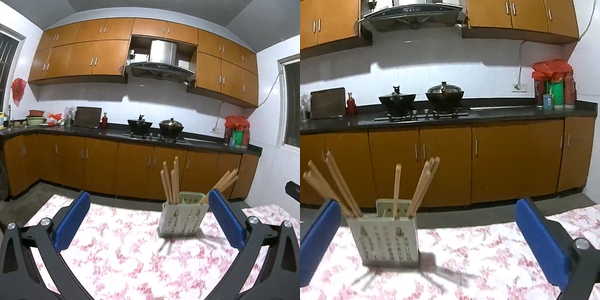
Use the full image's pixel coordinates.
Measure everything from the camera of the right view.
Check whether the distance from the camera to the spot at pixel [530, 32] is below 3 meters.
A. Yes B. No
A. Yes
From the camera, how far is the perforated holder located at [390, 239]?
A. 0.37 meters B. 0.79 meters C. 0.17 meters
A. 0.37 meters
How far is the floral tablecloth located at [464, 296] located from the spot at pixel [570, 65]?
A. 2.25 meters B. 3.99 meters
A. 2.25 meters
Would you say the floral tablecloth located at [464, 296] sits under 0.6 meters away from the camera?
A. No B. Yes
B. Yes
Need the farther of the spot at pixel [391, 148] and the spot at pixel [570, 65] from the camera.
A. the spot at pixel [570, 65] B. the spot at pixel [391, 148]
A. the spot at pixel [570, 65]
